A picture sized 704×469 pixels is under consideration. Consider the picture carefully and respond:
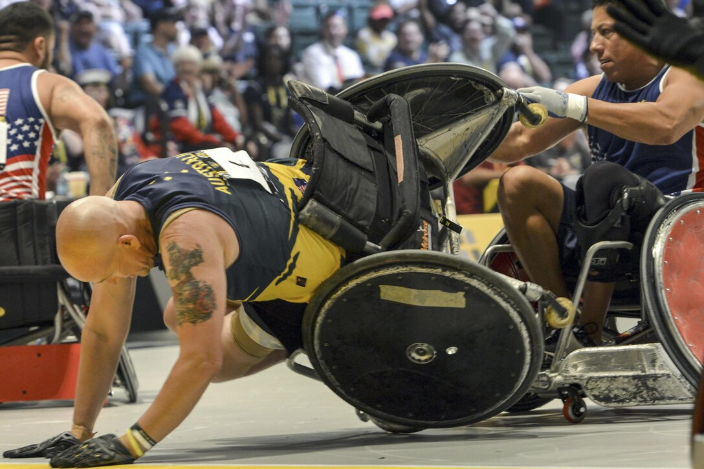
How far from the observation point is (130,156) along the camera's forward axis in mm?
17344

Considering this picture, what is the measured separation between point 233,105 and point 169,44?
965mm

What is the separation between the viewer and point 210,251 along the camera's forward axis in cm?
510

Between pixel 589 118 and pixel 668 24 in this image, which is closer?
pixel 668 24

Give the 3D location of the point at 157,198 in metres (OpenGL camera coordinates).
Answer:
(-0.56, 0.10, -5.33)

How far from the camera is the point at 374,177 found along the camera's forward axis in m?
6.10

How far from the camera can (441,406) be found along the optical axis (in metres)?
5.83

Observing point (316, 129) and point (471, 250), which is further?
point (471, 250)

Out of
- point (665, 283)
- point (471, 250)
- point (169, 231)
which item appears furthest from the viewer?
point (471, 250)

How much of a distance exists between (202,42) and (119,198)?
1382 centimetres

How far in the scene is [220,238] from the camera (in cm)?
525

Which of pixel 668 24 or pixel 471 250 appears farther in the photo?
pixel 471 250

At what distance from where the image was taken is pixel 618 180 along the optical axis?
6605 mm

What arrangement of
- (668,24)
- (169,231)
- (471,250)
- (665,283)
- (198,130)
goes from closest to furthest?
(668,24) < (169,231) < (665,283) < (471,250) < (198,130)

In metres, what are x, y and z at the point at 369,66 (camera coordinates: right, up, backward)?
(0.21, 2.00, -22.11)

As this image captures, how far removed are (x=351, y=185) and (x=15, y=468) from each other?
4.50ft

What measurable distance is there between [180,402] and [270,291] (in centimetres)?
84

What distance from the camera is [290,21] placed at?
21.3m

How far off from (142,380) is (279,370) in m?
1.06

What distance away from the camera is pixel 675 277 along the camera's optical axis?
6344mm

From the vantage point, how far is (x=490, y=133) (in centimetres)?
687

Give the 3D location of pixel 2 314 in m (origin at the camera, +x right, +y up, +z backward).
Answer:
(-1.65, -0.38, -8.76)

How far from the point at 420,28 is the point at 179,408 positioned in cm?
1781
